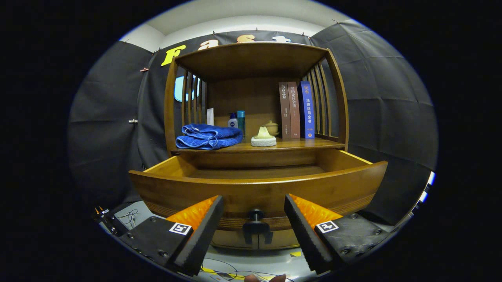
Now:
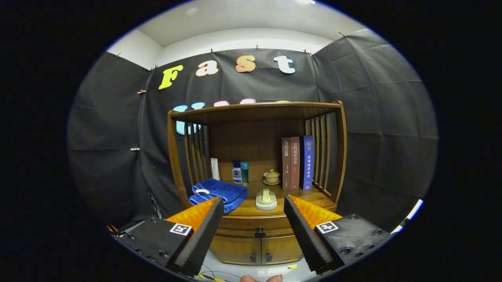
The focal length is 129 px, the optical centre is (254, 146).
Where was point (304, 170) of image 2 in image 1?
[304, 115]
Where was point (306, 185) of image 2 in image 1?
[308, 132]
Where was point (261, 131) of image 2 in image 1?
[259, 86]
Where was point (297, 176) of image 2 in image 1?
[298, 122]
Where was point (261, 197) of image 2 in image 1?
[257, 133]
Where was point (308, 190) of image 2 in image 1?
[311, 138]
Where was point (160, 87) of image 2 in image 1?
[162, 63]
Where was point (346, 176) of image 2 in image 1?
[349, 145]
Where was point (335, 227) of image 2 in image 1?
on the gripper
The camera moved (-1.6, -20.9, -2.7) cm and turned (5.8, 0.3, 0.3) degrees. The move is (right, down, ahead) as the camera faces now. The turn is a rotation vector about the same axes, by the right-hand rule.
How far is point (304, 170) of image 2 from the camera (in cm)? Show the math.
In image 1: (304, 115)
Lens distortion: too large to triangulate
Depth ≈ 49.5 cm
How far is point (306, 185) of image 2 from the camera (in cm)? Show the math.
In image 1: (308, 132)
Lens distortion: too large to triangulate
Depth ≈ 49.5 cm
